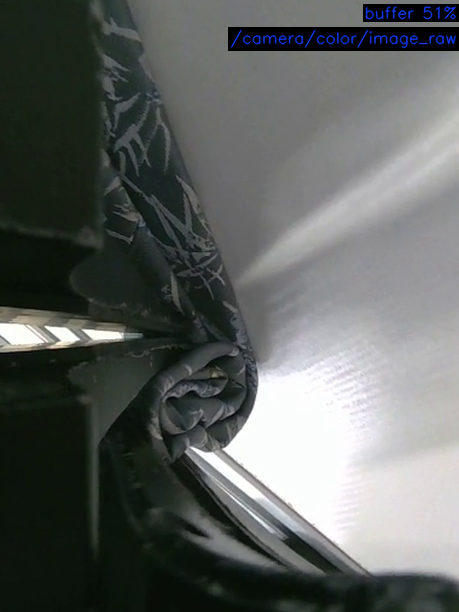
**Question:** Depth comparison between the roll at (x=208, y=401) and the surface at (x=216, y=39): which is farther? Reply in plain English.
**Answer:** That's the roll at (x=208, y=401).

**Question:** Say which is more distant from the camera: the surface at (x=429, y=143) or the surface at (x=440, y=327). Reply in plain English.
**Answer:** My answer is the surface at (x=440, y=327).

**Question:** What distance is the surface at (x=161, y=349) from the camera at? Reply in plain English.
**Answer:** It's roughly 11.7 centimeters from the lens.

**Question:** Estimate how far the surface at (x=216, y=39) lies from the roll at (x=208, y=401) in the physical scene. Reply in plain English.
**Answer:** Roughly 9.2 centimeters.

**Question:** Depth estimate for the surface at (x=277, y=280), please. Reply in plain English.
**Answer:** Its depth is about 12.7 centimeters.

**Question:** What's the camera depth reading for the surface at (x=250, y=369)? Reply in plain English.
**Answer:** 14.6 centimeters.

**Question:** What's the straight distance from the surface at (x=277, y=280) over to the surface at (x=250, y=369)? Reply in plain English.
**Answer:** Just about 3.3 centimeters.

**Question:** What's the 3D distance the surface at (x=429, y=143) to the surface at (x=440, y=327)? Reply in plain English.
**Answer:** It's about 4.7 centimeters.

